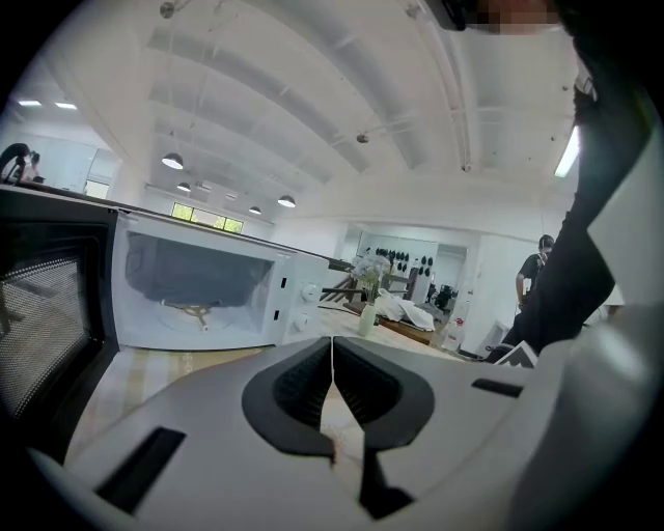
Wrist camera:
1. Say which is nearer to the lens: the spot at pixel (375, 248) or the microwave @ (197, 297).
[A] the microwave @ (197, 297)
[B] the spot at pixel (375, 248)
A
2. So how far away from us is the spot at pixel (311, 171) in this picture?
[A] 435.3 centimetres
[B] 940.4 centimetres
A
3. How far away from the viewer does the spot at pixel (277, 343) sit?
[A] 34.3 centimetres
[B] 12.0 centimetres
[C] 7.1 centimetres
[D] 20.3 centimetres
A
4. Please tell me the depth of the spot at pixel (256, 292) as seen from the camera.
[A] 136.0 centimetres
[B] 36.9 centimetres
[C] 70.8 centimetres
B
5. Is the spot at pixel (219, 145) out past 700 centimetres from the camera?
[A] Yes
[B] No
B
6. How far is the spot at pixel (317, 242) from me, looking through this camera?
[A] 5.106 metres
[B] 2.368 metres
A
